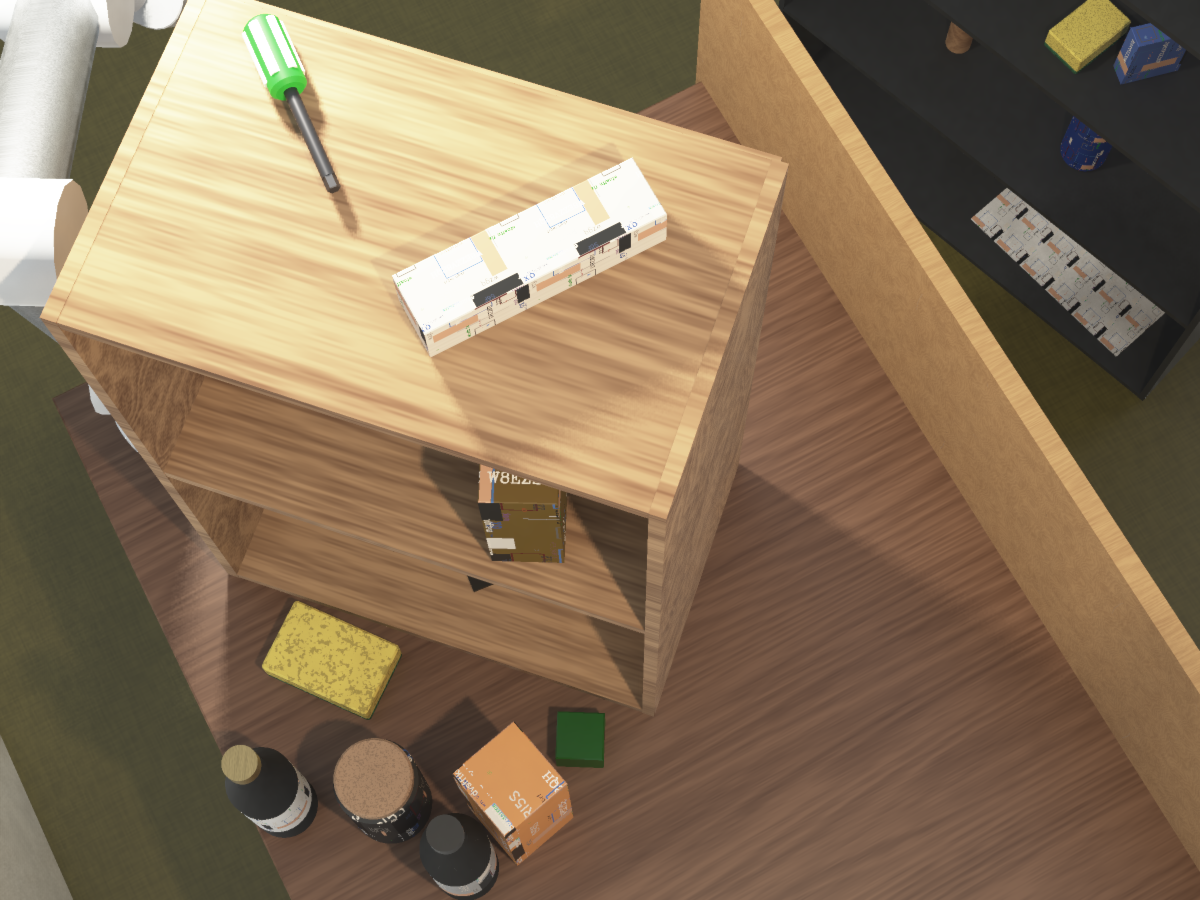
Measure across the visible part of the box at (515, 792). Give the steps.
Physical span ≈ 7.5 cm
Opposite edges: (481, 821), (549, 764)
Apparent span = sqrt((549 - 481)^2 + (821 - 764)^2) = 89 px
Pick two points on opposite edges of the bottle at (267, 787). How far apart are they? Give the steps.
Physical span ≈ 5.7 cm
Opposite edges: (243, 812), (291, 764)
Apparent span = sqrt((291 - 243)^2 + (812 - 764)^2) = 68 px
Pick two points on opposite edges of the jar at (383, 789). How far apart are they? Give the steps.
Physical span ≈ 7.1 cm
Opposite edges: (350, 817), (415, 764)
Apparent span = sqrt((415 - 350)^2 + (817 - 764)^2) = 84 px
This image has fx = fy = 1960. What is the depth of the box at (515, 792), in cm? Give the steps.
Depth = focal length * physical span / apparent span = 1960 * 7.5 / 89 = 165.2 cm
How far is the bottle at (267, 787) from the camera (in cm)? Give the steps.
Depth = focal length * physical span / apparent span = 1960 * 5.7 / 68 = 164.3 cm
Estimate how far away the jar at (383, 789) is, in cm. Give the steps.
Depth = focal length * physical span / apparent span = 1960 * 7.1 / 84 = 165.7 cm
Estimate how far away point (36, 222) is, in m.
1.374
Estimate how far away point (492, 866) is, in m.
1.735
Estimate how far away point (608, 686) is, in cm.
185.1
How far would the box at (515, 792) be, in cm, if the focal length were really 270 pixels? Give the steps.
Depth = focal length * physical span / apparent span = 270 * 7.5 / 89 = 22.8 cm
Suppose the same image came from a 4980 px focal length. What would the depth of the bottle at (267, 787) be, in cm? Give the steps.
Depth = focal length * physical span / apparent span = 4980 * 5.7 / 68 = 417.4 cm
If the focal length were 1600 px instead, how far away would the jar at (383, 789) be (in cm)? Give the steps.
Depth = focal length * physical span / apparent span = 1600 * 7.1 / 84 = 135.2 cm
